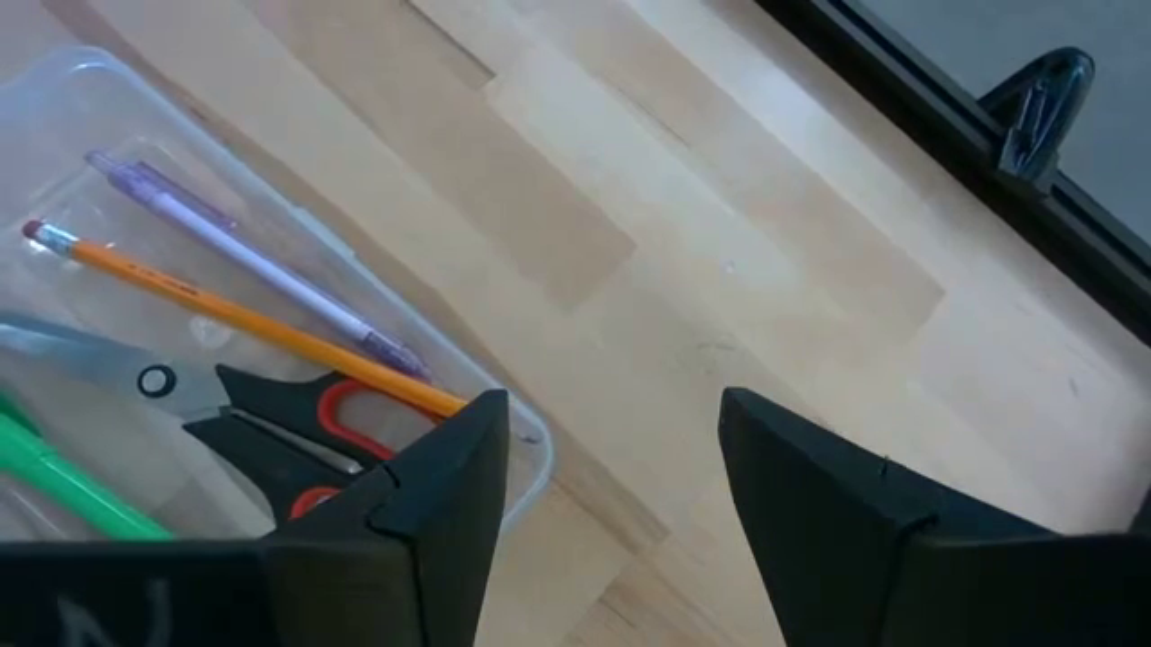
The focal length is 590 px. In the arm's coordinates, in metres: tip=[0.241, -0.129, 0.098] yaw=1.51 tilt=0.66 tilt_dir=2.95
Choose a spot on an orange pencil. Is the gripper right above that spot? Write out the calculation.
Orange pencil: pixel (234, 322)
Where the gripper would land: (568, 460)
Offset right in the image ~ -0.121 m
Offset up in the image ~ 0.046 m
Image right, in the arm's axes = (cos(yaw), sin(yaw)) = (cos(1.51), sin(1.51)) = (0.061, 0.998)
Image up, in the arm's axes = (-sin(yaw), cos(yaw)) = (-0.998, 0.061)
Move = offset right * image right + offset up * image up = -0.121 * (0.061, 0.998) + 0.046 * (-0.998, 0.061) = (-0.053, -0.118) m
Goal = tip + move = (0.241, -0.129) + (-0.053, -0.118) = (0.188, -0.247) m
Length of the move = sqrt((-0.053)**2 + (-0.118)**2) = 0.129 m
Lined up (within 0.02 m)? 0.129 >= 0.02, so no
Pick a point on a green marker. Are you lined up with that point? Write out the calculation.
Green marker: pixel (72, 471)
Where the gripper would land: (568, 460)
Offset right in the image ~ -0.157 m
Offset up in the image ~ -0.007 m
Image right, in the arm's axes = (cos(yaw), sin(yaw)) = (cos(1.51), sin(1.51)) = (0.061, 0.998)
Image up, in the arm's axes = (-sin(yaw), cos(yaw)) = (-0.998, 0.061)
Move = offset right * image right + offset up * image up = -0.157 * (0.061, 0.998) + (-0.007) * (-0.998, 0.061) = (-0.003, -0.157) m
Goal = tip + move = (0.241, -0.129) + (-0.003, -0.157) = (0.238, -0.286) m
Length of the move = sqrt((-0.003)**2 + (-0.157)**2) = 0.157 m
Lined up (within 0.02 m)? 0.157 >= 0.02, so no
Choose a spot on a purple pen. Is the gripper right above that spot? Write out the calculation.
Purple pen: pixel (252, 257)
Where the gripper would land: (568, 460)
Offset right in the image ~ -0.120 m
Offset up in the image ~ 0.071 m
Image right, in the arm's axes = (cos(yaw), sin(yaw)) = (cos(1.51), sin(1.51)) = (0.061, 0.998)
Image up, in the arm's axes = (-sin(yaw), cos(yaw)) = (-0.998, 0.061)
Move = offset right * image right + offset up * image up = -0.120 * (0.061, 0.998) + 0.071 * (-0.998, 0.061) = (-0.078, -0.115) m
Goal = tip + move = (0.241, -0.129) + (-0.078, -0.115) = (0.163, -0.244) m
Length of the move = sqrt((-0.078)**2 + (-0.115)**2) = 0.139 m
Lined up (within 0.02 m)? 0.139 >= 0.02, so no
